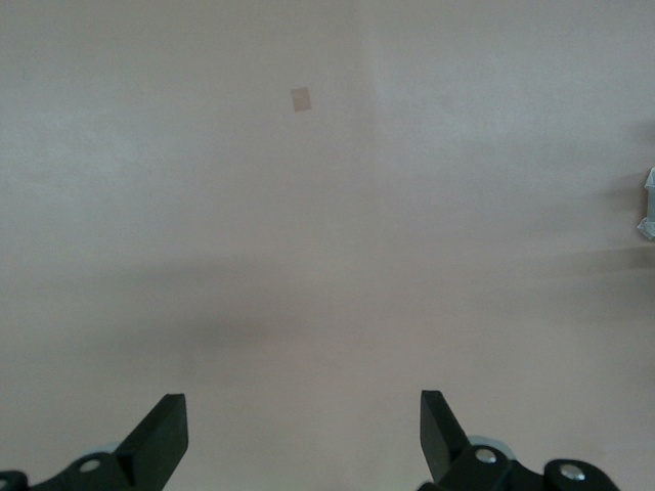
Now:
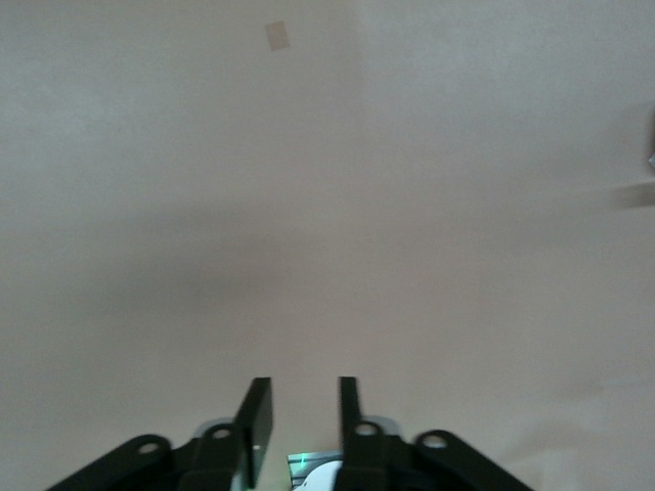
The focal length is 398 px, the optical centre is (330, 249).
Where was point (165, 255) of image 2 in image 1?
[178, 291]
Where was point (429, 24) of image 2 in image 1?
[436, 96]
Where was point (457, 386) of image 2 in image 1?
hidden
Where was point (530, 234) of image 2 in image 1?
[528, 290]
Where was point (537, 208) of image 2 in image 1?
[535, 265]
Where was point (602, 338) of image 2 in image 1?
[602, 398]
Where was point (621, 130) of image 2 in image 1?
[610, 198]
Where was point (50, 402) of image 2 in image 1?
[44, 436]
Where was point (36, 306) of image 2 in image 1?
[47, 334]
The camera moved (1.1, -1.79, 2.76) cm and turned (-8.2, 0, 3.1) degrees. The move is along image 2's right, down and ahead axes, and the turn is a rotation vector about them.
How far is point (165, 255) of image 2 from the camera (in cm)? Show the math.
Same point in image 1: (178, 291)
Lens distortion: small
With the camera's turn undone = (178, 291) rotated by (8.2, 0, -3.1) degrees = (180, 242)
Shift in x = 180 - 165 = 15 px
Pixels from centre = 180 - 330 = -150 px
Depth = (focal length * move right - pixels from centre * move ahead) / shift = (398 * 1.1 - (-150) * 2.76) / 15 = (437.8 - (-414)) / 15 = 851.8 / 15 = 56.8 cm
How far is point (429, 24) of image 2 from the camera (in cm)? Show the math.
Same point in image 1: (436, 96)
Lens distortion: small
With the camera's turn undone = (436, 96) rotated by (8.2, 0, -3.1) degrees = (433, 20)
Shift in x = 433 - 429 = 4 px, too small to triangulate
Estimated depth ≈ 47.1 cm
